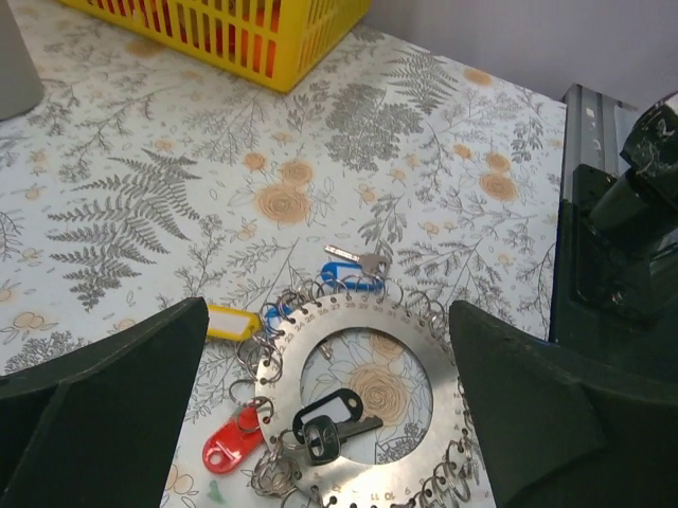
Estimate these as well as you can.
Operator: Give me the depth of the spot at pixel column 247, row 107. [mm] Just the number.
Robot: 419
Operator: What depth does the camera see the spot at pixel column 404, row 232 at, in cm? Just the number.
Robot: 35.5
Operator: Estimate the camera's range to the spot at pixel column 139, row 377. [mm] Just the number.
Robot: 98
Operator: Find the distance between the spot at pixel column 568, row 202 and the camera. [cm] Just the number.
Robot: 42.2
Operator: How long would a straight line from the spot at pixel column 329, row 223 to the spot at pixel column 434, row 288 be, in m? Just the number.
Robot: 0.099
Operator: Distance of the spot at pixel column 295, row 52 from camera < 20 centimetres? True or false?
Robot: false
